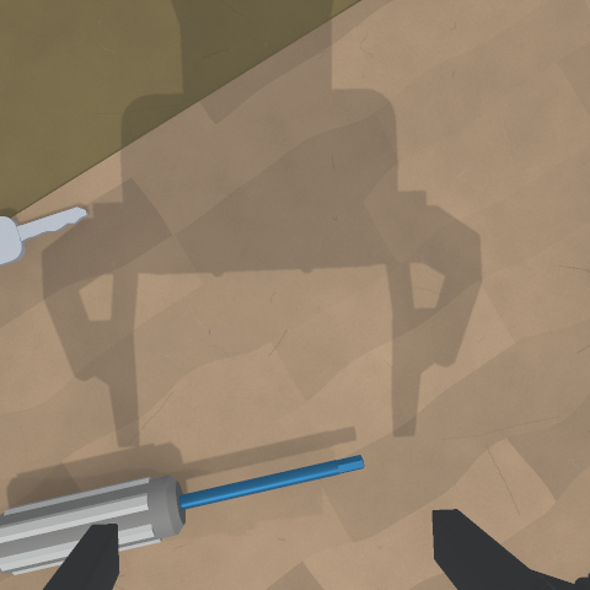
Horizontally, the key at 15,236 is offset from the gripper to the left.
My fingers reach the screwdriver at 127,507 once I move 5 centimetres left, 0 centimetres up and 2 centimetres forward.
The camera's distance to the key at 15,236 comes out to 20 centimetres.
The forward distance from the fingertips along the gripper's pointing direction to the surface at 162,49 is 5 centimetres.
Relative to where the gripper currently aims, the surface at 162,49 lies 4 centimetres left and 18 centimetres up.
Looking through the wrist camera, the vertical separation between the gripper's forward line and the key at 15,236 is 10 centimetres up.
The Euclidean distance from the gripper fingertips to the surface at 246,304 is 9 centimetres.
